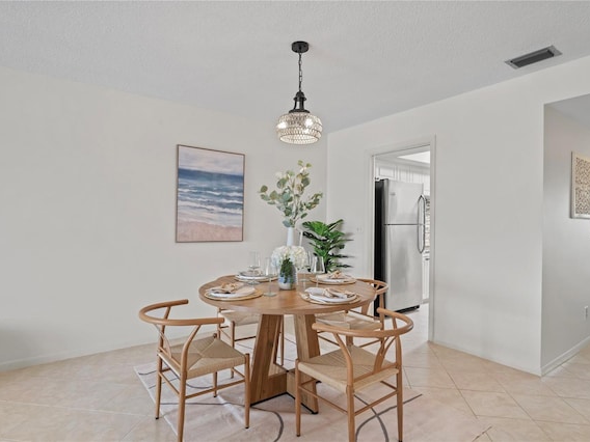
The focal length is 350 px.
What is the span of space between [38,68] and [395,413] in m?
3.74

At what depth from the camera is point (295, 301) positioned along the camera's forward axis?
204 centimetres

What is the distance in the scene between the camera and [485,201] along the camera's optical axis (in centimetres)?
314

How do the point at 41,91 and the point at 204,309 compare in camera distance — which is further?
the point at 204,309

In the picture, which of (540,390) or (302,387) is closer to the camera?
(302,387)

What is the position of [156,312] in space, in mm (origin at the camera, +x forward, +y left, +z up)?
(3577, 1404, -931)

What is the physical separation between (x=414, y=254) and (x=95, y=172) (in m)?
3.95

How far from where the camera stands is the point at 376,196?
4685 millimetres

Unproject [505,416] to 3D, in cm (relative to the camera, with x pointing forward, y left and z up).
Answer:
(222, -133, -124)

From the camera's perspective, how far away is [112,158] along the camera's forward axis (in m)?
3.33

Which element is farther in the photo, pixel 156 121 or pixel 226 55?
pixel 156 121

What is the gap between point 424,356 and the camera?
3198mm

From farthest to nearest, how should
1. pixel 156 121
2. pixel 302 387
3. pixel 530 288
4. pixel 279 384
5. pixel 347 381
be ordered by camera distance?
pixel 156 121
pixel 530 288
pixel 279 384
pixel 302 387
pixel 347 381

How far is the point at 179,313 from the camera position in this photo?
3.73 metres

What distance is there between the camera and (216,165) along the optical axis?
154 inches

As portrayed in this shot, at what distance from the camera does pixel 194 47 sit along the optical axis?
2489 millimetres

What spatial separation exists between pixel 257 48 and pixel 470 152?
2.12 m

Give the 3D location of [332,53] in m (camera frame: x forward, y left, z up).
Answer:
(2.54, -0.27, 1.21)

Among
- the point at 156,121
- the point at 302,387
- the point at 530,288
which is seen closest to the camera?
the point at 302,387

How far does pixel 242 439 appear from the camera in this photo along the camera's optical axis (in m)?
1.96

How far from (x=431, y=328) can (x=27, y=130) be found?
411cm

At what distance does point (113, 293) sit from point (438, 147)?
11.4 feet

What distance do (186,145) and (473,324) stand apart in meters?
3.33
